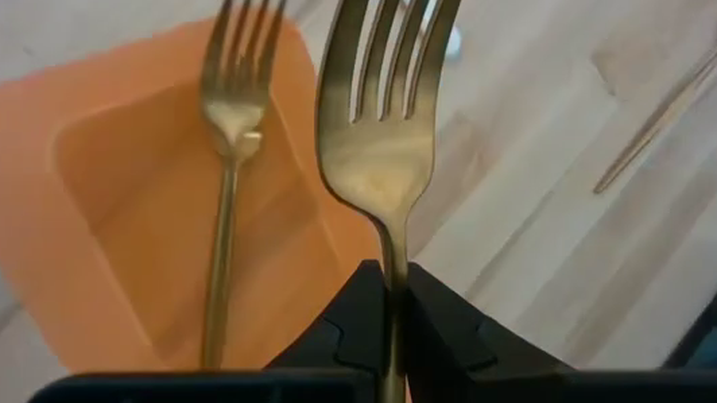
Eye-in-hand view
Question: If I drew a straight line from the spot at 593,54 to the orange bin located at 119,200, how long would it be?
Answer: 29.6 centimeters

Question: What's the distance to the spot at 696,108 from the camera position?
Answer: 32.2 centimeters

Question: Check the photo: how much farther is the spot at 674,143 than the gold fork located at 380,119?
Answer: 22.6 centimeters

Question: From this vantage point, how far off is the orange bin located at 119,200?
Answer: 20.9 centimeters

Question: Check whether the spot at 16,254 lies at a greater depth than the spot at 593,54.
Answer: no

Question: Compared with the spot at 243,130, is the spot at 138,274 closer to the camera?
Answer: no

